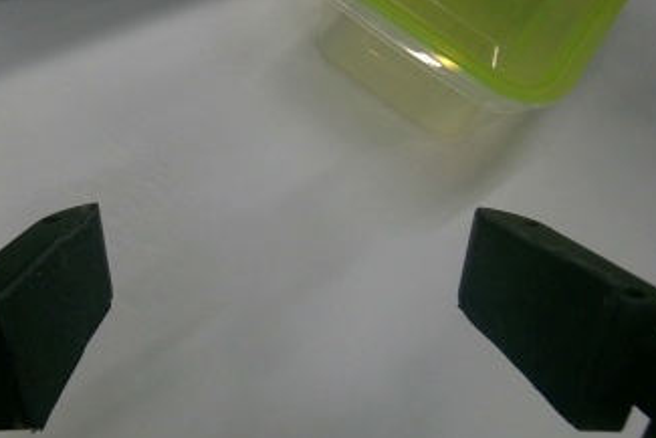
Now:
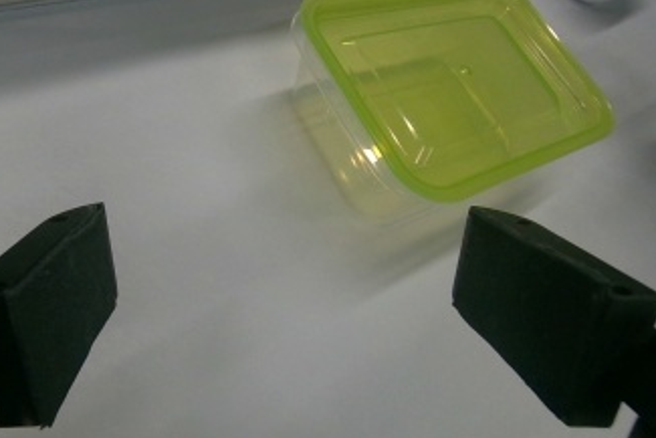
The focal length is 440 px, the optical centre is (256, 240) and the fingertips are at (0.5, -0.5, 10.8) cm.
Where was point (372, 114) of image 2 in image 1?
[427, 26]
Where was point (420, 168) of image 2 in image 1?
[504, 71]
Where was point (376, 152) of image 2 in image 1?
[451, 66]
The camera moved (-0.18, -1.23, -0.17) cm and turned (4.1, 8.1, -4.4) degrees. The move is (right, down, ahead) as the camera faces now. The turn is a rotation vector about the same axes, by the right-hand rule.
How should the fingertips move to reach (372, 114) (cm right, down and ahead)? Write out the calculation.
In image 1: (427, 26)
Lens distortion: small
Without the rotation = (427, 26) rotated by (-4.1, -8.1, 4.4) degrees = (368, 82)
Disparity in y = 82 - 114 = -32 px
Pixels from centre = 82 - 240 = -158 px
Depth = (focal length * move down - pixels from centre * move ahead) / disparity = (440 * (-1.23) - (-158) * (-0.17)) / (-32) = (-541.2 - 26.86) / (-32) = -568.06 / (-32) = 17.8 cm
Right of the camera = (x - centre x) * depth / focal length = (372 - 256) * 17.8 / 440 = 4.7 cm
Down from the camera = (y - centre y) * depth / focal length = (114 - 240) * 17.8 / 440 = -5.1 cm
From the fingertips = (right, down, depth) - fingertips = (4.7, -5.1, 17.8) - (0.5, -0.5, 10.8) = (4.2, -4.6, 7.0) cm
Would closing now pinch that exact spot? no
